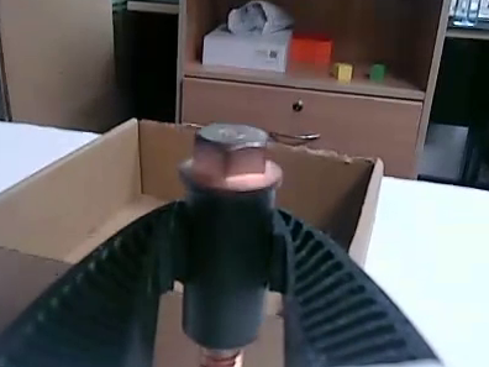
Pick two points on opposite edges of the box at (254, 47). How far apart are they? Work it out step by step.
True span ~ 14.8 cm
Edge pixels: (204, 43), (286, 51)
Apparent span = sqrt((286 - 204)**2 + (51 - 43)**2) = 82 px
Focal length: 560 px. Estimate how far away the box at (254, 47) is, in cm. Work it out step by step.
Distance from the camera = focal length * true span / apparent span = 560 * 14.8 / 82 = 101.1 cm
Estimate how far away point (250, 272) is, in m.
0.12
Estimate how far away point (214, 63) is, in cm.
101.4
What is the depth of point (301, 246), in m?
0.12
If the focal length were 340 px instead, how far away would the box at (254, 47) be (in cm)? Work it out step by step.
Distance from the camera = focal length * true span / apparent span = 340 * 14.8 / 82 = 61.4 cm
